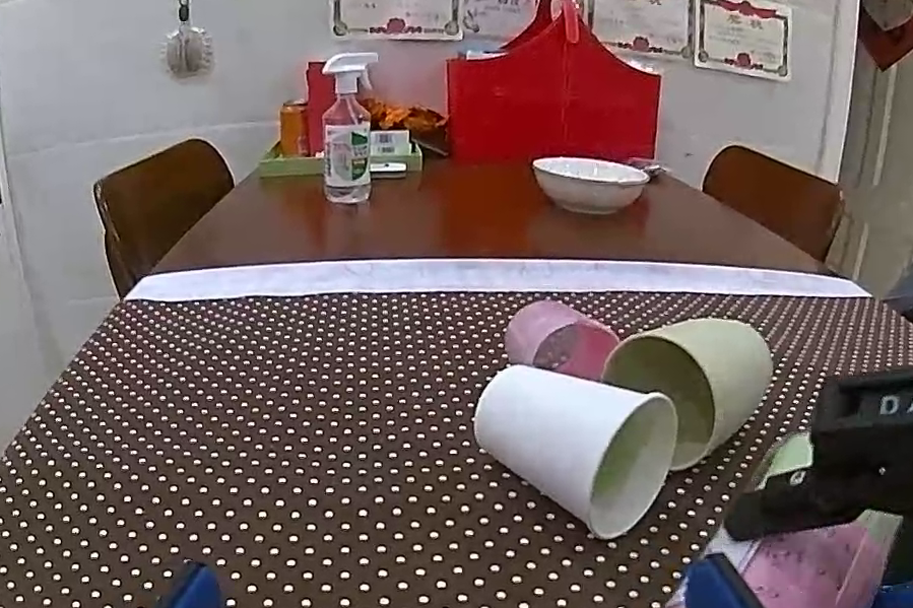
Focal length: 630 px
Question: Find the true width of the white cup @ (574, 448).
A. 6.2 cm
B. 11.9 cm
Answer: A

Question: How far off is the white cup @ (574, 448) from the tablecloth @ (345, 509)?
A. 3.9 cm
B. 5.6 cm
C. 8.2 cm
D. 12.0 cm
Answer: D

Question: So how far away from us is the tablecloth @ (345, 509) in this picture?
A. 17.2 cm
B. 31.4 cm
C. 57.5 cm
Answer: B

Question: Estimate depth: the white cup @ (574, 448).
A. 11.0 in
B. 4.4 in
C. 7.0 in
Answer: A

